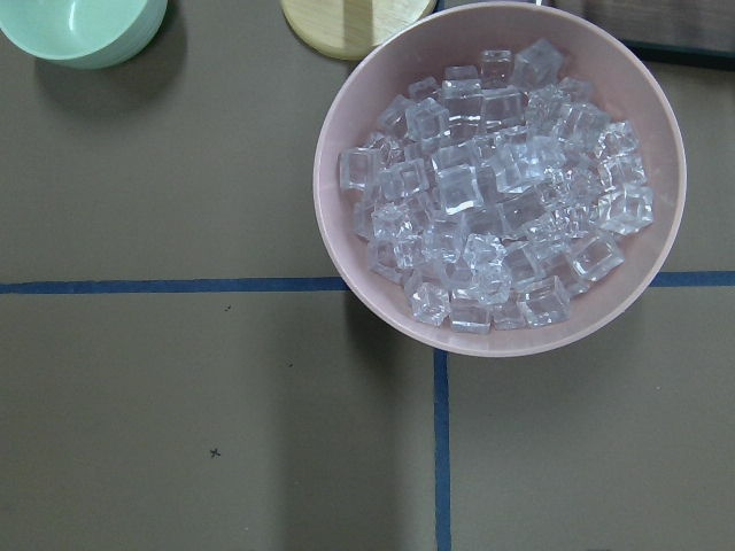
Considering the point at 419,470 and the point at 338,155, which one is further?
the point at 419,470

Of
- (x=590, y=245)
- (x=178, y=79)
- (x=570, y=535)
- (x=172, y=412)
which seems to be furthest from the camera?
(x=178, y=79)

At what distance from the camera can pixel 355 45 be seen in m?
0.410

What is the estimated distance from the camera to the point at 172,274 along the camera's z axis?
0.415 m

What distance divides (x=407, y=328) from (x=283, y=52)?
259 mm

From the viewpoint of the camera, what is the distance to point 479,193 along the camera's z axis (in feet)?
1.069

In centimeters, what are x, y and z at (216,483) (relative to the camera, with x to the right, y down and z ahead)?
(-11.3, 15.6, 39.3)

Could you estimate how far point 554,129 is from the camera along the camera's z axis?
12.81 inches

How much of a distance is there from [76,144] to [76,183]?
3.3cm

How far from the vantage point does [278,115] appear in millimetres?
418

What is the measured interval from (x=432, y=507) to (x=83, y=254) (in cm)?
33.2

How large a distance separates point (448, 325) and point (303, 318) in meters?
0.121

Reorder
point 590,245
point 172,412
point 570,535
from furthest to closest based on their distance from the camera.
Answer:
1. point 172,412
2. point 570,535
3. point 590,245

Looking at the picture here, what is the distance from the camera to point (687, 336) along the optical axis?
365 mm

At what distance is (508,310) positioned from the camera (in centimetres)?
32.8

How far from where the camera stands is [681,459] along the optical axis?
0.357 meters

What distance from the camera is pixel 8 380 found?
1.385 feet

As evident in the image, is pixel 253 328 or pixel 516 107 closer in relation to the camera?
pixel 516 107

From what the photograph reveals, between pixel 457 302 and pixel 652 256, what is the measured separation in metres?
0.110

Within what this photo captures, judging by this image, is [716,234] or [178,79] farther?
[178,79]

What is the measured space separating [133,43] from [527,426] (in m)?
0.408

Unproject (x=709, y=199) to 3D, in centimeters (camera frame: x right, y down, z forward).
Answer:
(23.9, -5.3, 37.3)

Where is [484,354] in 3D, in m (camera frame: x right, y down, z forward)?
(0.062, 0.044, 0.288)
